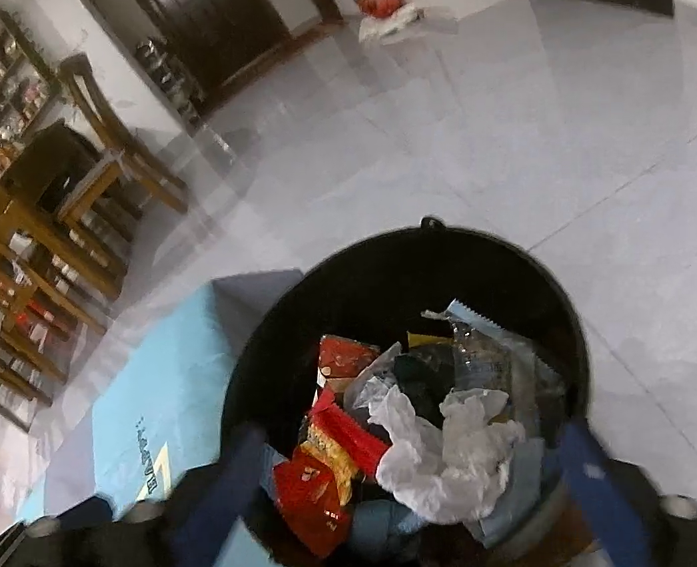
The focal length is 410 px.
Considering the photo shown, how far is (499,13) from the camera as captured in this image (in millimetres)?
1527

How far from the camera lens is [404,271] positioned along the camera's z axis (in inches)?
11.42

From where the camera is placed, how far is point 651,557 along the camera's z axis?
0.167 feet

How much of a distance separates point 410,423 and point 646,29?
154.5 centimetres

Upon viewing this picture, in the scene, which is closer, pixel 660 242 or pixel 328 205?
pixel 660 242

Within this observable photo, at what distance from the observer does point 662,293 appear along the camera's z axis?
18.45 inches

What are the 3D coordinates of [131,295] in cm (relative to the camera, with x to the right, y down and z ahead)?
(-87.6, 3.2, 149.0)

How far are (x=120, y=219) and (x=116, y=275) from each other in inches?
20.11

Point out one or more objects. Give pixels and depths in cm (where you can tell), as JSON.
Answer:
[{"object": "dining table", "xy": [62, 245]}, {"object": "light blue cloth", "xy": [168, 387], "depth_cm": 38.2}, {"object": "black round bin", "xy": [302, 315], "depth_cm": 31.1}]

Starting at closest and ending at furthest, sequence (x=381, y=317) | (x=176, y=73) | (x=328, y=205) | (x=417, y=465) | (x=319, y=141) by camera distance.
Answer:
(x=417, y=465), (x=381, y=317), (x=328, y=205), (x=319, y=141), (x=176, y=73)

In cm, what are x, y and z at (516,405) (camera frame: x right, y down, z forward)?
(9.4, 6.9, 21.2)

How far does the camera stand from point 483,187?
80.5cm

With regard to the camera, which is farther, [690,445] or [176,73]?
[176,73]

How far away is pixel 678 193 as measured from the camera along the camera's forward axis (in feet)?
1.792

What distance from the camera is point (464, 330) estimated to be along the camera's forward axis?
25.8cm

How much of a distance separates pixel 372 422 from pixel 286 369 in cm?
10.3

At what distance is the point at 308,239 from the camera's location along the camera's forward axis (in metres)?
1.009

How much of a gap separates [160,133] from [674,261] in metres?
3.144
